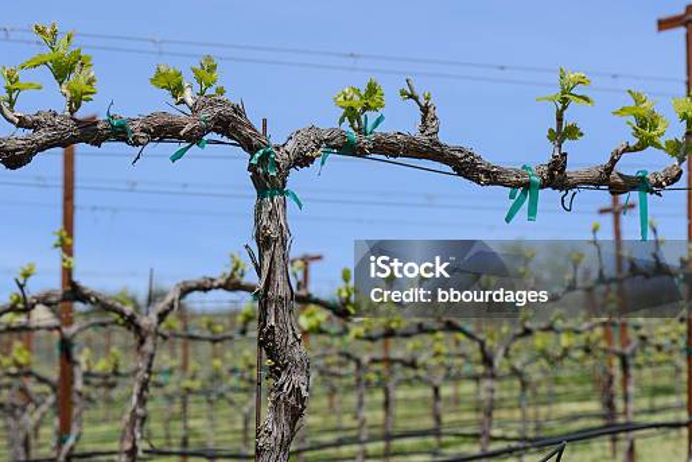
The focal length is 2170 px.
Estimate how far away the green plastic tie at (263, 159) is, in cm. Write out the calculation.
Edges: (268, 145), (268, 175)
Actual span ≈ 10.4 cm
Apparent span = 175 - 145 = 30 px
Depth = focal length × actual span / apparent span = 2170 × 10.4 / 30 = 752.3 cm
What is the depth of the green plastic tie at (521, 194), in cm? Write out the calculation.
Edges: (522, 166), (513, 219)
Actual span ≈ 23.0 cm
Apparent span = √((522 - 513)² + (219 - 166)²) = 54 px
Depth = focal length × actual span / apparent span = 2170 × 23.0 / 54 = 924.3 cm
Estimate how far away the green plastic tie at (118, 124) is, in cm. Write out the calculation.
Edges: (107, 109), (132, 141)
Actual span ≈ 13.7 cm
Apparent span = √((132 - 107)² + (141 - 109)²) = 41 px
Depth = focal length × actual span / apparent span = 2170 × 13.7 / 41 = 725.1 cm
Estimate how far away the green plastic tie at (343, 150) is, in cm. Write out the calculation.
Edges: (318, 166), (356, 135)
Actual span ≈ 18.3 cm
Apparent span = √((356 - 318)² + (166 - 135)²) = 49 px
Depth = focal length × actual span / apparent span = 2170 × 18.3 / 49 = 810.4 cm
